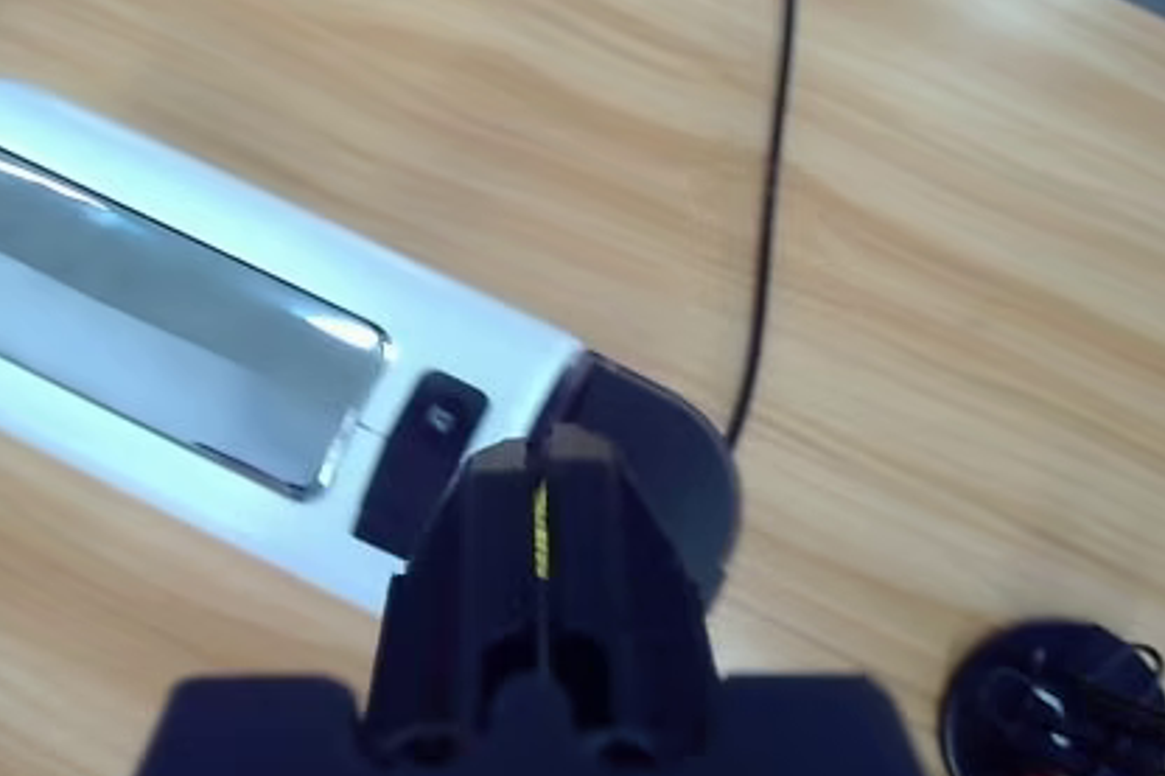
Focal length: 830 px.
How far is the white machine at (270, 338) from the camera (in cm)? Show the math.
True span ≈ 9.1 cm
Edges: (186, 520), (325, 223)
Span in the image = √((325 - 186)² + (520 - 223)²) = 328 px
Distance = focal length · true span / span in the image = 830 · 9.1 / 328 = 23.0 cm
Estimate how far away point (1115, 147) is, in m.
0.420
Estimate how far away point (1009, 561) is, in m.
0.417
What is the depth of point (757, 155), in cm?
42.8
